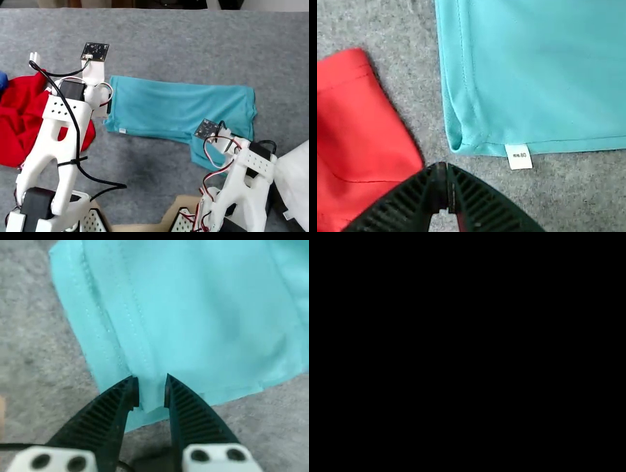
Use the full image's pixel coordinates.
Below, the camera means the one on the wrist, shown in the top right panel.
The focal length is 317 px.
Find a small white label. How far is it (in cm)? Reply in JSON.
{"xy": [521, 156], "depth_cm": 21.4}
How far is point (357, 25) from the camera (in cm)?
20.7
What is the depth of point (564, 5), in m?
0.204
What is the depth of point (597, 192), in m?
0.223
